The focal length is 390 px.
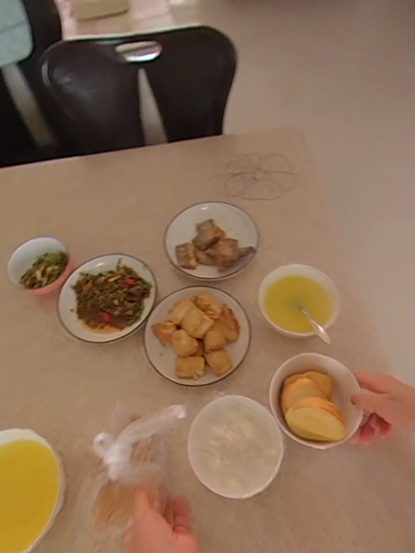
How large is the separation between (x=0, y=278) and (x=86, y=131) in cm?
43.8

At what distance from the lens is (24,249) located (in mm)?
691

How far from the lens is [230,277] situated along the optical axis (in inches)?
28.09

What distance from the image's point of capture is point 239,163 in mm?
880

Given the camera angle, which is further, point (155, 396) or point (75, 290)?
point (75, 290)

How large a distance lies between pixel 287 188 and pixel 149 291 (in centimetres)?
36.9

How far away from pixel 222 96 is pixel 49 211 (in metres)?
0.489

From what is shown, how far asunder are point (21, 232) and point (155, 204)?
0.970ft

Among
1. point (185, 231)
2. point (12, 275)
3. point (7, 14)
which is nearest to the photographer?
point (12, 275)

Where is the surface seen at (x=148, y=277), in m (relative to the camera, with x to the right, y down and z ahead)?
(-0.108, 0.001, 0.704)

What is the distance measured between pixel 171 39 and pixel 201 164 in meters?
0.274

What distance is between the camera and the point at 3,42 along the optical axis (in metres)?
1.083

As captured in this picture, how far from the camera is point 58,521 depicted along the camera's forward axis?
539mm

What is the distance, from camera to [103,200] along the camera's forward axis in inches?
34.31

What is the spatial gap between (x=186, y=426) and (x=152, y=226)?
42.2 centimetres

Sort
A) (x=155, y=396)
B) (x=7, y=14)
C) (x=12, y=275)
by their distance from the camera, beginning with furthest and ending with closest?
(x=7, y=14) → (x=12, y=275) → (x=155, y=396)

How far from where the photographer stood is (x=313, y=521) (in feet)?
1.717

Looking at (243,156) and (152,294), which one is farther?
(243,156)

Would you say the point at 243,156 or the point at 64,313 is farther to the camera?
the point at 243,156

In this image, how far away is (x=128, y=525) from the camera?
1.527ft

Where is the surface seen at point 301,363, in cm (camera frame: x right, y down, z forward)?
(14.1, 12.9, 57.3)

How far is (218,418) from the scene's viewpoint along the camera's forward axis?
53.7 centimetres

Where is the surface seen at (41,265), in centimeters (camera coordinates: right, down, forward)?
(-30.2, -2.0, 70.7)
